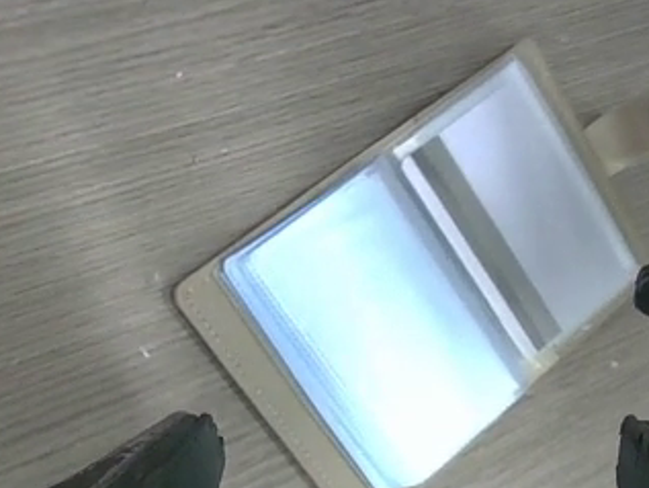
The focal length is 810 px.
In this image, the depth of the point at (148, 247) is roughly 25.2 cm.
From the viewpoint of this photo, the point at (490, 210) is 28.4 cm away.
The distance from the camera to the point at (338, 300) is 26.0 cm.
